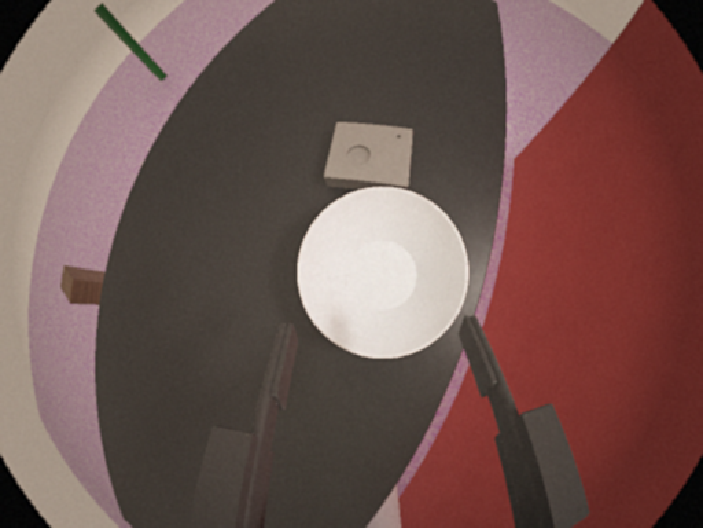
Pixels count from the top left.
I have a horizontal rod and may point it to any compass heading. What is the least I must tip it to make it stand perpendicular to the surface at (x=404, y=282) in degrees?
90 degrees.
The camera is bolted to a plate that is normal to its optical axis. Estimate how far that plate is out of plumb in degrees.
81 degrees.
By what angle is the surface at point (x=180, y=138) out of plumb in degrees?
90 degrees.
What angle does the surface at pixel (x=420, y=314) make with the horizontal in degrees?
53 degrees.
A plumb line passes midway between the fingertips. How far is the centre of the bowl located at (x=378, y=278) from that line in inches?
1.5 in.
